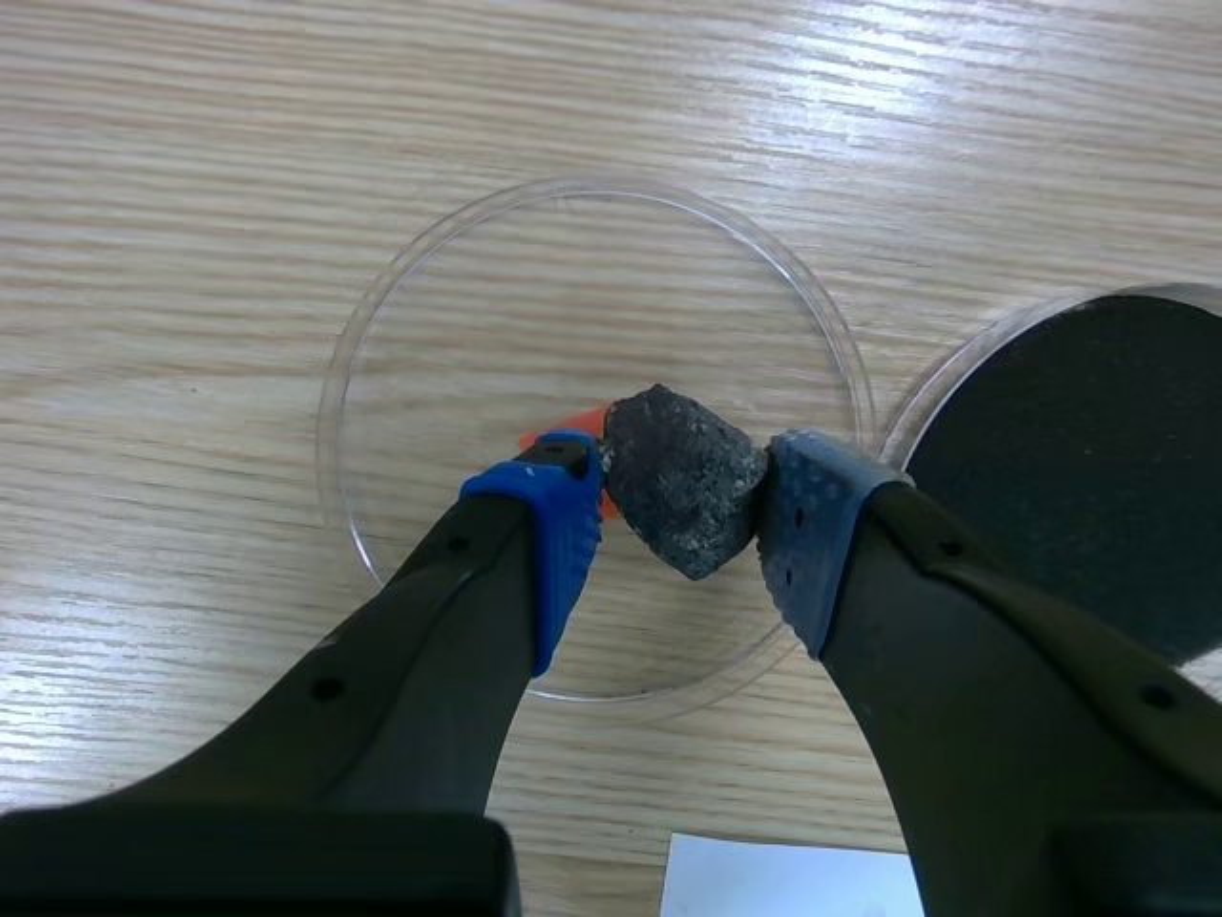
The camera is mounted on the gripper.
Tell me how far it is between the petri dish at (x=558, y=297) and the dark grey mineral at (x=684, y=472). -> 1.5 inches
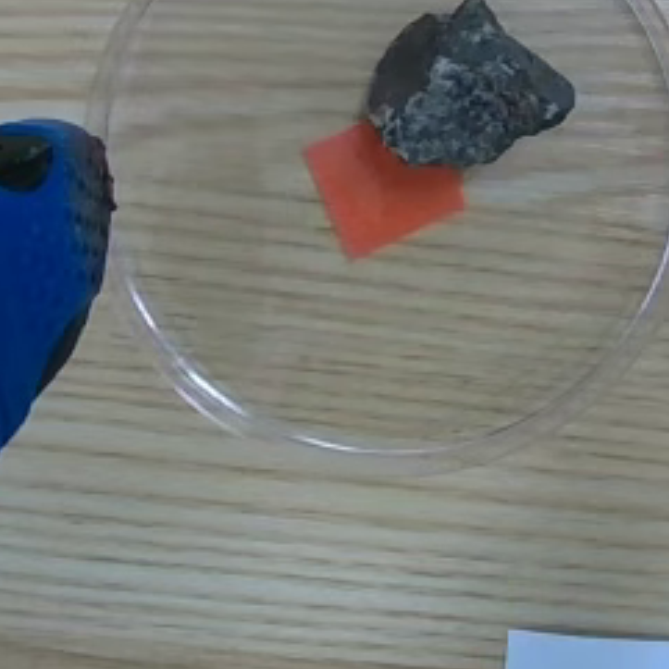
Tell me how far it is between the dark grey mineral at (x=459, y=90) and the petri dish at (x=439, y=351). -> 1.7 inches
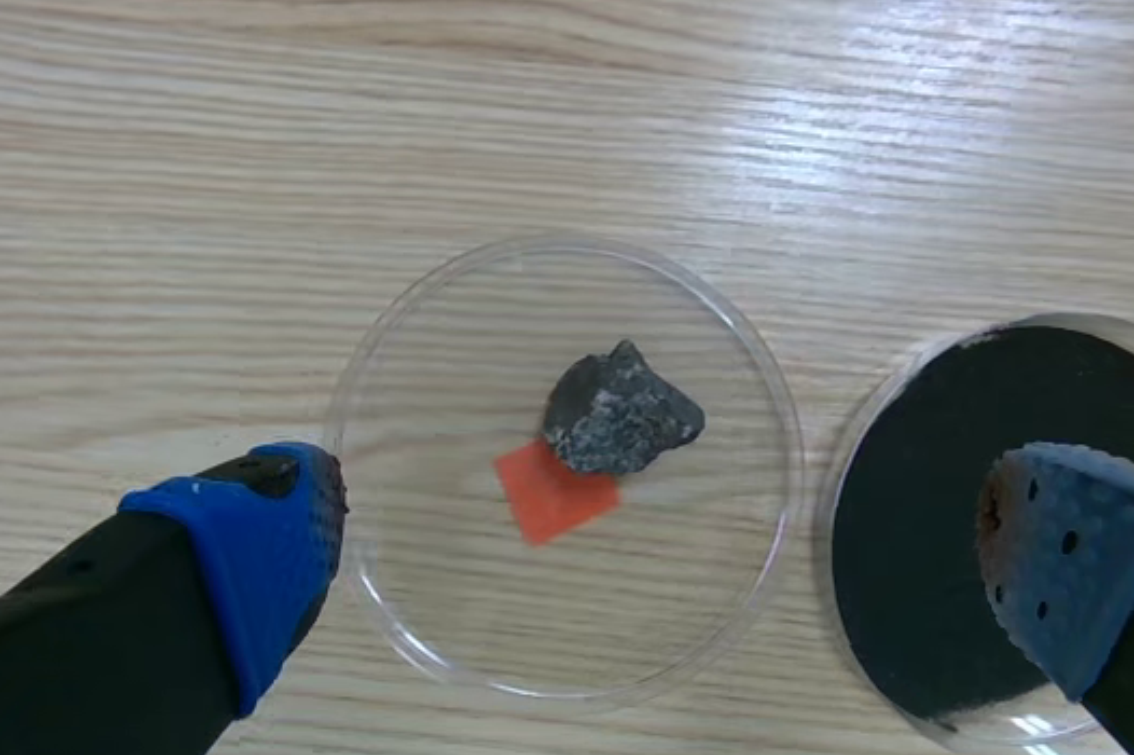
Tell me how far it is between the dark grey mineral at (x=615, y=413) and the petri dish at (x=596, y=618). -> 1.7 inches
